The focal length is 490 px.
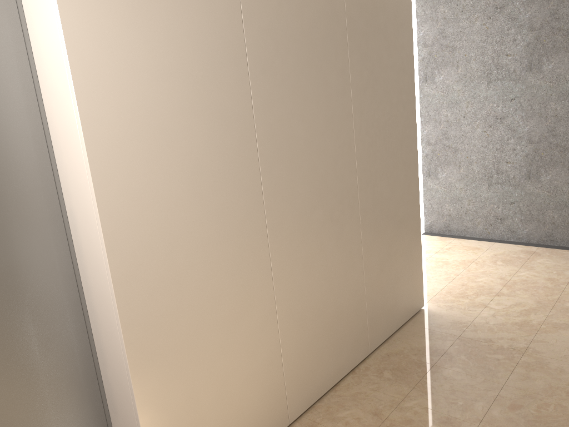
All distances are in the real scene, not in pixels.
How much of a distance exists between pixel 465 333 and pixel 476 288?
0.77 meters

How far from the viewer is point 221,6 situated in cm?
198

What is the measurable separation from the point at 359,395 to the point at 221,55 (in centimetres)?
192

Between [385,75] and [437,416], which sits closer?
[437,416]

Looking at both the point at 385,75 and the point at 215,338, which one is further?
the point at 385,75

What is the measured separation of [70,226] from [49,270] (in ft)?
0.56

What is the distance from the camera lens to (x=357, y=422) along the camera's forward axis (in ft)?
8.25

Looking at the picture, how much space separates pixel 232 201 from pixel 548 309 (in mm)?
2592

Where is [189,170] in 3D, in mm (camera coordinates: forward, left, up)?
(1917, 371, 168)

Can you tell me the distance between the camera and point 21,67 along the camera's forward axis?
1.62 m

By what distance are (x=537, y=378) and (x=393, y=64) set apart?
78.9 inches

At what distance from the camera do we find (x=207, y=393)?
2.08 metres

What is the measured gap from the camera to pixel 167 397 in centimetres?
192

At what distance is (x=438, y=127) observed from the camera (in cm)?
515

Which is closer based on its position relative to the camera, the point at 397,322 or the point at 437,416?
the point at 437,416

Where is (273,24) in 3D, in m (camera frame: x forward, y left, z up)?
(2.22, 0.05, 0.85)

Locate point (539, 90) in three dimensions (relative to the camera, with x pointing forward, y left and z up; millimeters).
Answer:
(4462, -2307, 1114)

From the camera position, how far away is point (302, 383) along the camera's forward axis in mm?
2584

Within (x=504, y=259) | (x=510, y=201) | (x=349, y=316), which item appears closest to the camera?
(x=349, y=316)

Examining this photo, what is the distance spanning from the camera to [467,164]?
5.05 m

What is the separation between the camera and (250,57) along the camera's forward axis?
6.98ft

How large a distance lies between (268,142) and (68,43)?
3.16 ft

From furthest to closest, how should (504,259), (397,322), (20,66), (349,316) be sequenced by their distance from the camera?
(504,259)
(397,322)
(349,316)
(20,66)
